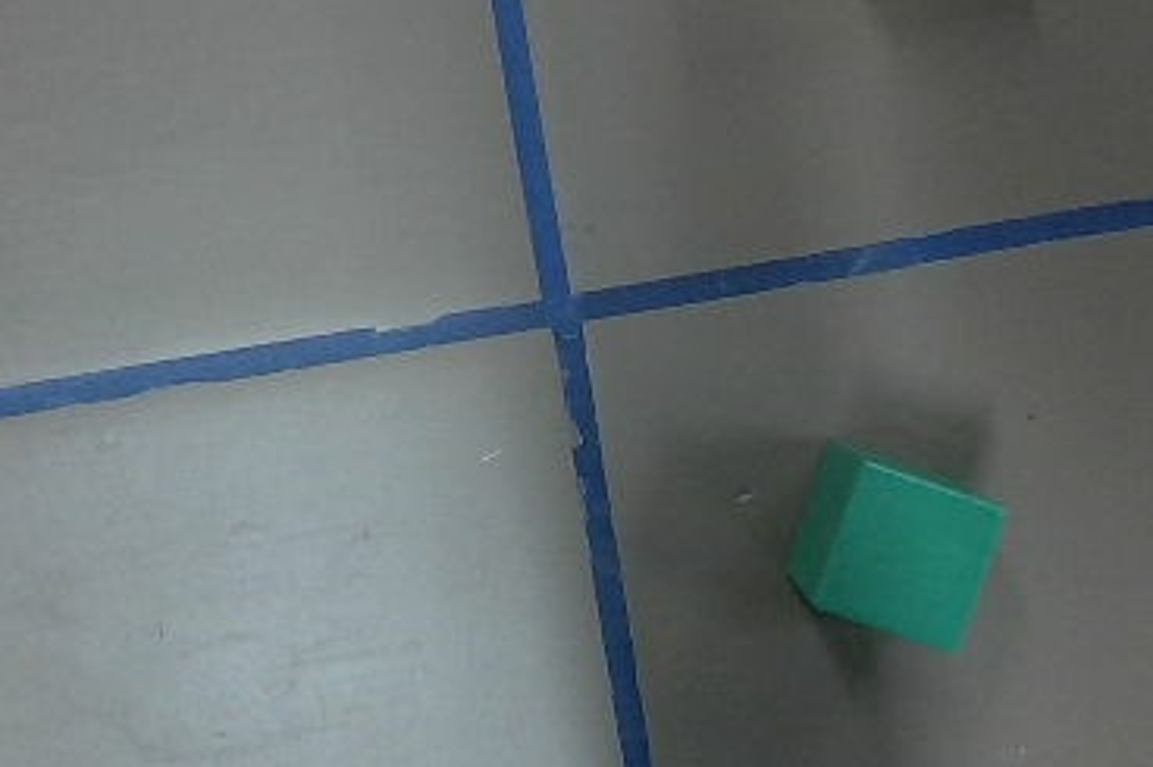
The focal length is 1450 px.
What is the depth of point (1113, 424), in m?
0.501
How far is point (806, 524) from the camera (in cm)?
48.3
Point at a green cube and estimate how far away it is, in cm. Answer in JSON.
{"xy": [894, 552], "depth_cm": 44.6}
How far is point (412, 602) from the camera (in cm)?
49.1
